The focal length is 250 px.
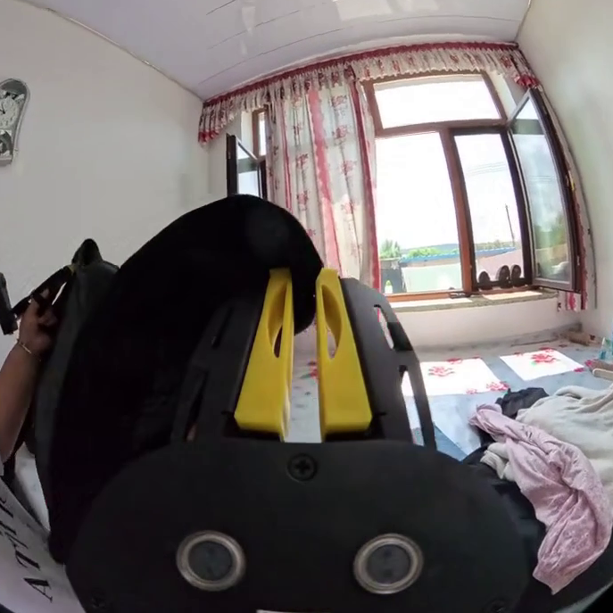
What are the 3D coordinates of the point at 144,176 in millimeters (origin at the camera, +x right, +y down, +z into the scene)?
(-1356, -1062, 1646)

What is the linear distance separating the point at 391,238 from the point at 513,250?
4.086 feet

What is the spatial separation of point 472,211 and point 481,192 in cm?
21.2

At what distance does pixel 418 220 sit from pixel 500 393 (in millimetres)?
1571

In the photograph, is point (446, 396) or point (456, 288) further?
point (456, 288)

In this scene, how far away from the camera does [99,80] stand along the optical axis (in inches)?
38.97

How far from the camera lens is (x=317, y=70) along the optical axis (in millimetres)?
1751

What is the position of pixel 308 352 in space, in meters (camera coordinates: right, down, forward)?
(0.019, 0.412, 2.226)

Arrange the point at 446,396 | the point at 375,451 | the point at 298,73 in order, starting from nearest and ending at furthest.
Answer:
the point at 375,451 < the point at 446,396 < the point at 298,73

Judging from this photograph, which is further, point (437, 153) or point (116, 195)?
point (437, 153)

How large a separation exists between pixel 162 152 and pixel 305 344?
2.213 metres

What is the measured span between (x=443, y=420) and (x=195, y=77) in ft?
11.297

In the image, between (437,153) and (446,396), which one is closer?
(446,396)

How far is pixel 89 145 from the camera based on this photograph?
1.126m

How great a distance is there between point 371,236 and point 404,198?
51.5 cm

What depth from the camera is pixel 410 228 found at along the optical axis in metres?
2.109

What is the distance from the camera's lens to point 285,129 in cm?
200.6

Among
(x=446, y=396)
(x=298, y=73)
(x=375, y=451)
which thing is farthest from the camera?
(x=298, y=73)

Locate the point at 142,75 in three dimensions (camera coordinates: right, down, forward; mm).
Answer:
(-1489, -2067, 1334)

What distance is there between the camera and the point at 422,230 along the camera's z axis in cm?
208.9

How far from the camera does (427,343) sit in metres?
1.975

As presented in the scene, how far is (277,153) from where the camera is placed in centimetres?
209.7

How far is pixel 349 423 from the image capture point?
0.208 feet
